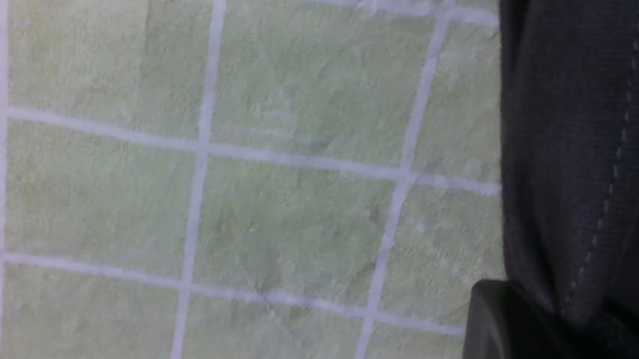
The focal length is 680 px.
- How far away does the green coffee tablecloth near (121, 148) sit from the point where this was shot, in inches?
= 6.3
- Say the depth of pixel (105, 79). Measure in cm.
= 15.3
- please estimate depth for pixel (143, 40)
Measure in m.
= 0.150
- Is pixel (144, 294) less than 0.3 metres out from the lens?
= yes
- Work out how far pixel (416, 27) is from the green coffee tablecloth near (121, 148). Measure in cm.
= 7.4
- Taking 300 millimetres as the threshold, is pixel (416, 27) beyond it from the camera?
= no
